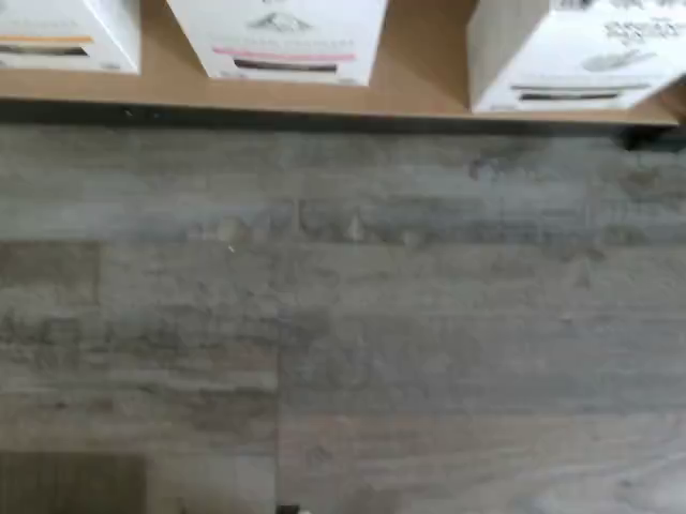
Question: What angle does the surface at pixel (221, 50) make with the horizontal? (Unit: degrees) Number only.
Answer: 87

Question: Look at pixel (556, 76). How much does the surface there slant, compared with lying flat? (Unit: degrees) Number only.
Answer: 88

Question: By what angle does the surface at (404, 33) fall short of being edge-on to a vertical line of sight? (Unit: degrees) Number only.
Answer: 86

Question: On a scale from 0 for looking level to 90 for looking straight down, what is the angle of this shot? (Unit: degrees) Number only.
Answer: 85

